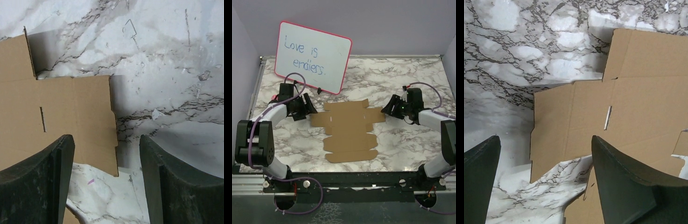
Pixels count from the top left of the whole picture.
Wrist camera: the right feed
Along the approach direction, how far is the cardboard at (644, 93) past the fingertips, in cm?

9.3 centimetres

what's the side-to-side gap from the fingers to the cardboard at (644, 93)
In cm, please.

right by 11.6 centimetres

